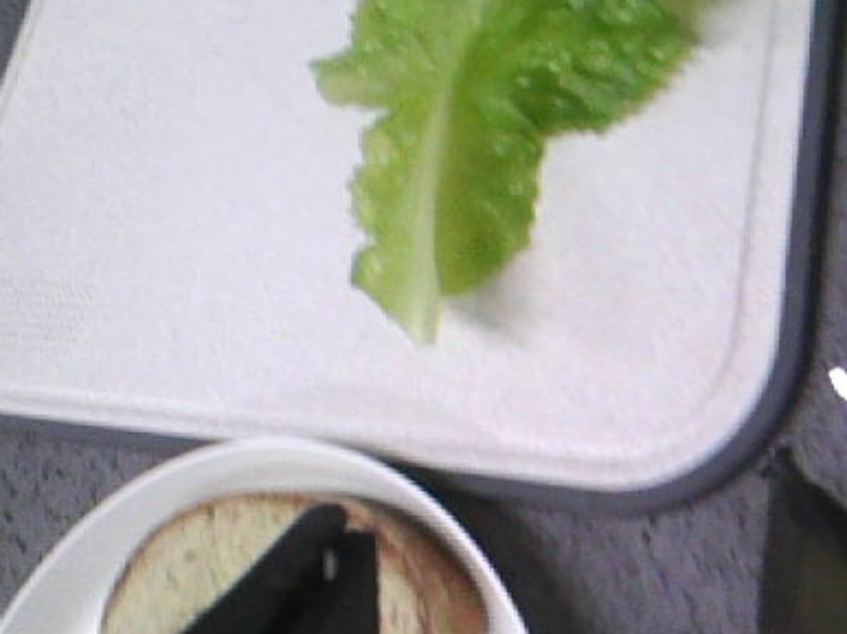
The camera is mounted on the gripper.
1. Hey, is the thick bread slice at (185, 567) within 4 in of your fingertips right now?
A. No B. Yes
A.
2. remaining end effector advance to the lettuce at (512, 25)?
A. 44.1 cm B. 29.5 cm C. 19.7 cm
C.
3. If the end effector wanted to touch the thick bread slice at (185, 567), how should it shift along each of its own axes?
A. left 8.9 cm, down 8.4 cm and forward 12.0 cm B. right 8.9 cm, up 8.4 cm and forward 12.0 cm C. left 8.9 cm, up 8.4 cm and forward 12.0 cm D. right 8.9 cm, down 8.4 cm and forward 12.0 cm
A.
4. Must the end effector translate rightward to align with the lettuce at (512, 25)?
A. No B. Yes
A.
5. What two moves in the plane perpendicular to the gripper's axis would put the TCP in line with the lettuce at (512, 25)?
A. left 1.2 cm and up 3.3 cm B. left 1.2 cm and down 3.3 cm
A.
